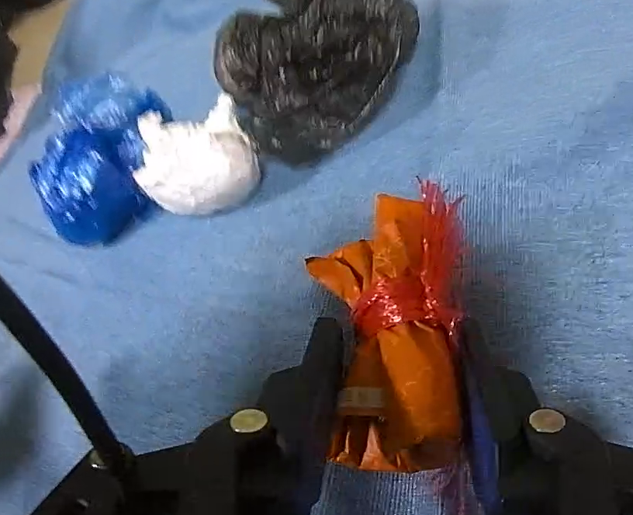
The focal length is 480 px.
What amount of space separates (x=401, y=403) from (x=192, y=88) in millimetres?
309

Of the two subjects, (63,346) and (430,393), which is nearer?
(430,393)

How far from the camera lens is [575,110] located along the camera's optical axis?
0.531 feet

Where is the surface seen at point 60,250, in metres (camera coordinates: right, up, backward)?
(-0.170, 0.000, -0.284)

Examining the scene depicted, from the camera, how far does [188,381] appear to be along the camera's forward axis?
0.576 ft

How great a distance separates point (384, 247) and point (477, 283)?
0.147ft

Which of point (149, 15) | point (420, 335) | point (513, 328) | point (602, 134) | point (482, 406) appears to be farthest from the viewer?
point (149, 15)

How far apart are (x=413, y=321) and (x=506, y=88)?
13.4 centimetres

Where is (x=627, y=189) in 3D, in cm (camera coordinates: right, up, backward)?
(10.6, 2.2, -13.8)

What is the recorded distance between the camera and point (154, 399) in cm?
17.9

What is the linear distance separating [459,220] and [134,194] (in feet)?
0.582

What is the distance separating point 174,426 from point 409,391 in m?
0.107

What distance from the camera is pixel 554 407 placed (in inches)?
4.50

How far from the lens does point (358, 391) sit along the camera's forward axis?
0.100 meters

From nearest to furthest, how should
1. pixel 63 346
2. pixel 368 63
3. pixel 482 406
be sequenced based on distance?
pixel 482 406 → pixel 368 63 → pixel 63 346

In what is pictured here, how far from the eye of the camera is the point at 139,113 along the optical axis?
0.238m

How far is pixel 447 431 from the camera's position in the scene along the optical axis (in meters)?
0.092

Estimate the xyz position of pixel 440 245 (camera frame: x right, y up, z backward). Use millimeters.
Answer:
(31, 3, -118)

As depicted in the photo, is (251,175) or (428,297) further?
(251,175)

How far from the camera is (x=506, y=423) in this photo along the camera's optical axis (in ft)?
0.249

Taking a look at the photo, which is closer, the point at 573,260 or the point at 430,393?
the point at 430,393

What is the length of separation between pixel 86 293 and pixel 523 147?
0.229 metres

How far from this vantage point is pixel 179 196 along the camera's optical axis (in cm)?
20.4
